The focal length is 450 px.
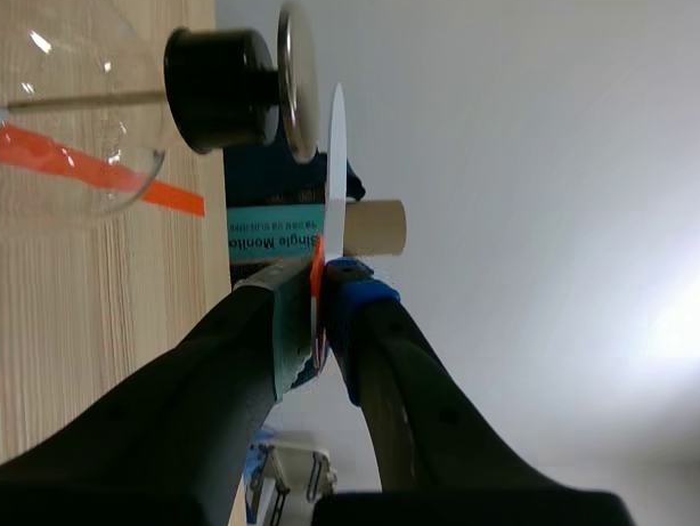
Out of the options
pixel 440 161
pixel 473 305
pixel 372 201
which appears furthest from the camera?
pixel 473 305

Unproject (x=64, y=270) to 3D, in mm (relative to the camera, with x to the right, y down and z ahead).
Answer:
(-156, 4, 245)

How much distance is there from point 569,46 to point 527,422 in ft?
5.103

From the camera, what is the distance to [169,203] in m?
0.370

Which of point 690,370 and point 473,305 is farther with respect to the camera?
point 690,370

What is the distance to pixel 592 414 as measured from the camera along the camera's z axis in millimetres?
1810

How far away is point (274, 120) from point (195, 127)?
25 millimetres

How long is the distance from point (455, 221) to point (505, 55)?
413 millimetres

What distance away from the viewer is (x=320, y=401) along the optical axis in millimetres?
1830

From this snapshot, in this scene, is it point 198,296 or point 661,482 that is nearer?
point 198,296

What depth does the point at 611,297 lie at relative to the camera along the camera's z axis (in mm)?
1310

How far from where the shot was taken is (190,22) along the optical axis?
42.9cm

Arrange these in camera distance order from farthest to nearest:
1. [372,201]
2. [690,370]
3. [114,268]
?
[690,370] → [372,201] → [114,268]

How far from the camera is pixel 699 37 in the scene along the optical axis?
0.822 meters

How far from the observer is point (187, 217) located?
1.316 ft

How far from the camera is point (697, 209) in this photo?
1.082 meters

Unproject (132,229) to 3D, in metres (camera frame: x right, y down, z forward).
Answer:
(-0.152, -0.023, 0.314)

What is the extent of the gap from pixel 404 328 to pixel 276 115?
0.090 meters

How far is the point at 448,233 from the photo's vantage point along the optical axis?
45.85 inches

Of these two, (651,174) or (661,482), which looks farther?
(661,482)

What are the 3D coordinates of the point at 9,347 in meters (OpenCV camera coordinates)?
(-0.157, 0.039, 0.207)

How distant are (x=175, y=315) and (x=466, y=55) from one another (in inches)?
30.11

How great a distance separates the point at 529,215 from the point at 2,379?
43.71 inches
